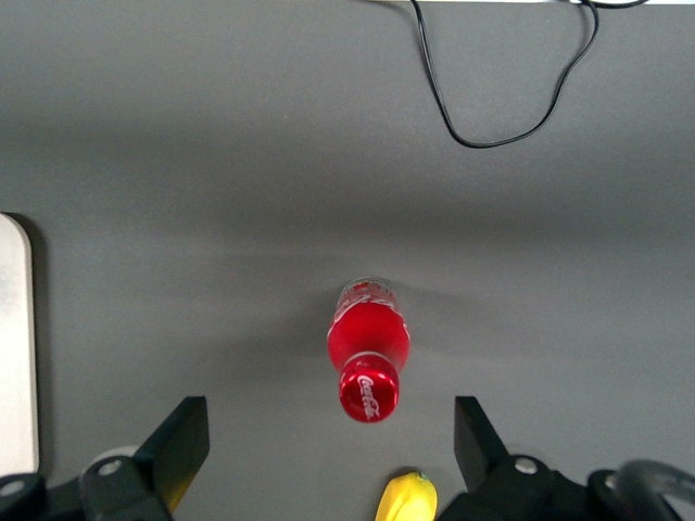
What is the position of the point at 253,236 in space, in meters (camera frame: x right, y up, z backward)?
(-0.084, 0.021, -0.357)

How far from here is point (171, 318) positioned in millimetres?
366

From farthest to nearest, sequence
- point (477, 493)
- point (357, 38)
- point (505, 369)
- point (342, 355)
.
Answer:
point (505, 369), point (357, 38), point (342, 355), point (477, 493)

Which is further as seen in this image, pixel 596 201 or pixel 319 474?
pixel 319 474

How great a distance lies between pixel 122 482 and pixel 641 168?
0.41 m

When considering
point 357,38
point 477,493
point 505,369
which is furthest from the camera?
point 505,369

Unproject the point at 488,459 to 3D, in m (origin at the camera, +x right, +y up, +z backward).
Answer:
(0.033, -0.049, -0.103)

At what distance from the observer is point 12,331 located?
1.202 feet

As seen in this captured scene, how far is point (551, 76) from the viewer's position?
0.34m

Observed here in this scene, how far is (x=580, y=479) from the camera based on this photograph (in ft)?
1.23

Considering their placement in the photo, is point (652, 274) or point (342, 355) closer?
point (342, 355)

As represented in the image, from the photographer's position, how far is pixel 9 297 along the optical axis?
1.190 feet

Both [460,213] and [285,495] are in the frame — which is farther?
[285,495]

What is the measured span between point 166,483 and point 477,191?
1.010 feet

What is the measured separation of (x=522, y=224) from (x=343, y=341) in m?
0.21

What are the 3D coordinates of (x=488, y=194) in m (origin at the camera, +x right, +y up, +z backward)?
(0.114, 0.056, -0.350)

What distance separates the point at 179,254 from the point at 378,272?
17.2 centimetres

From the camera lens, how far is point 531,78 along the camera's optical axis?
1.114 ft

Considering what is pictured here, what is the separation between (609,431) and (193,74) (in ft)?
1.56

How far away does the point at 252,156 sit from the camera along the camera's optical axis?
0.35 meters

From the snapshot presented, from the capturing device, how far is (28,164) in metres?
0.35

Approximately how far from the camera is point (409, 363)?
1.201ft

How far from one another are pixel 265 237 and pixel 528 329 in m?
0.24
